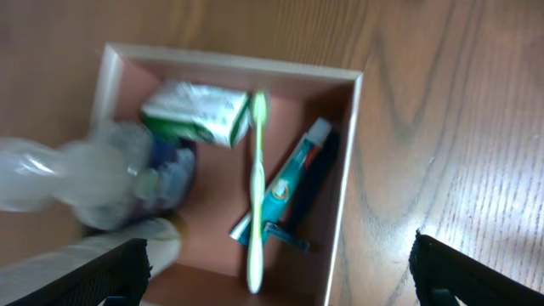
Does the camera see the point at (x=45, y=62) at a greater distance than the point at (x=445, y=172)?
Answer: Yep
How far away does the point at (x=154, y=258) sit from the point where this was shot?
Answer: Approximately 22 centimeters
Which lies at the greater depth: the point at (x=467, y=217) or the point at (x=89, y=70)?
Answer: The point at (x=89, y=70)
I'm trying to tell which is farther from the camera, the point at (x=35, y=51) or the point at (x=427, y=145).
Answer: The point at (x=35, y=51)
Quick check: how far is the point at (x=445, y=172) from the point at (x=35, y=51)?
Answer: Approximately 48 centimeters
